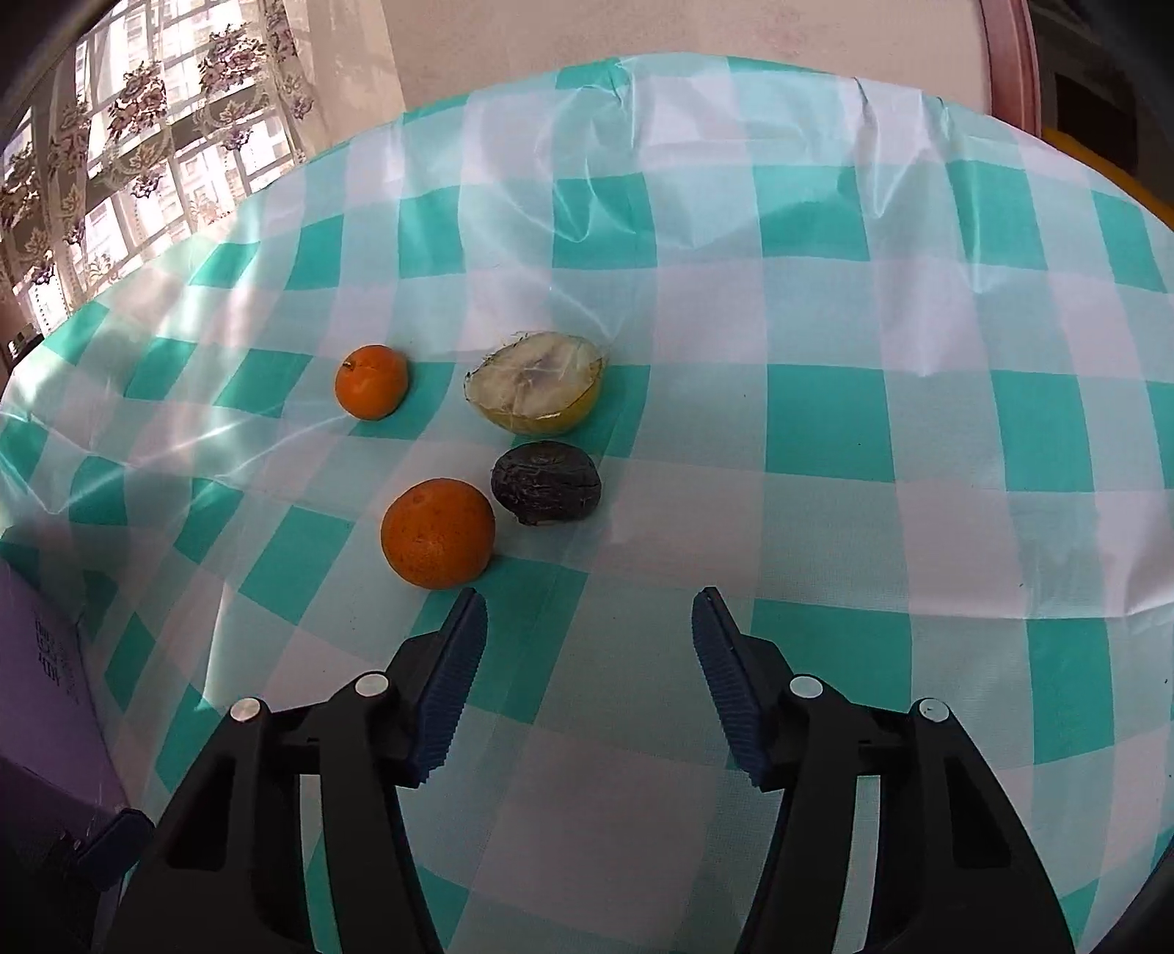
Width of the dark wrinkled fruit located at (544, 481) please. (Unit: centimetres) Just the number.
3.8
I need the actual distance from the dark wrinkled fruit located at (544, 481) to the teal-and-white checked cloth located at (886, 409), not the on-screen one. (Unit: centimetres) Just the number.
15.0
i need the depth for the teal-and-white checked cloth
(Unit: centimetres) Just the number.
16.5
